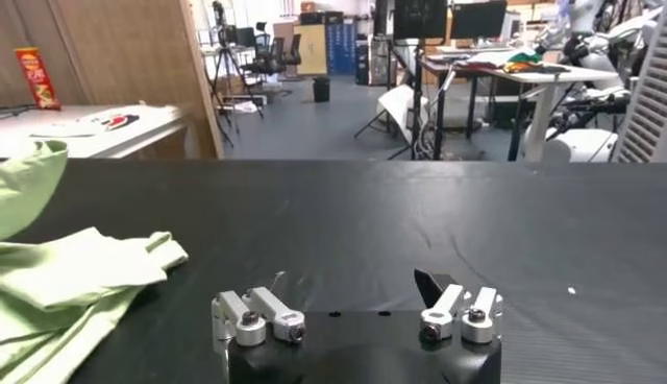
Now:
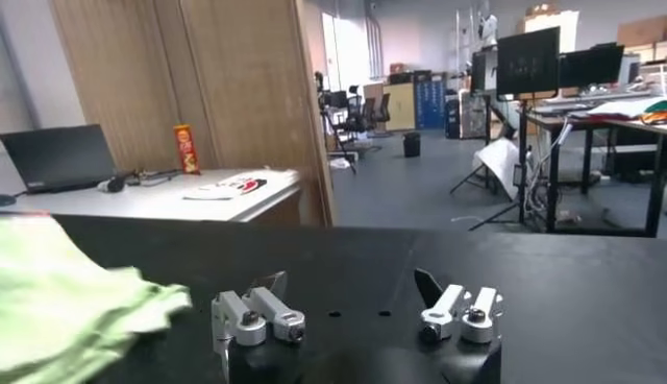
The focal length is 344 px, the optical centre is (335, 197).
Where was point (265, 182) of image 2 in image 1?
[137, 117]
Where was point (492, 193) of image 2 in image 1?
[392, 137]
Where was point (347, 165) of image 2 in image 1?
[254, 109]
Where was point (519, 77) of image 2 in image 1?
[413, 22]
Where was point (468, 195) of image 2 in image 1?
[371, 139]
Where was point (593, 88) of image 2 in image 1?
[480, 40]
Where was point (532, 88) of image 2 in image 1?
[422, 34]
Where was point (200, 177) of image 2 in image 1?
[59, 113]
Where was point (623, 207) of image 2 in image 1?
[496, 149]
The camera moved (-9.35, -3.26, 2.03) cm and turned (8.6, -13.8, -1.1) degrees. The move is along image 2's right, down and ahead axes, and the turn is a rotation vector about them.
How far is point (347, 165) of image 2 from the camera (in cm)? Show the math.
Same point in image 1: (254, 109)
Lens distortion: small
With the camera's turn undone = (254, 109) rotated by (-8.6, 13.8, 1.1) degrees = (341, 163)
Parallax in x = 341 - 347 = -6 px, too small to triangulate
Depth: about 509.2 cm
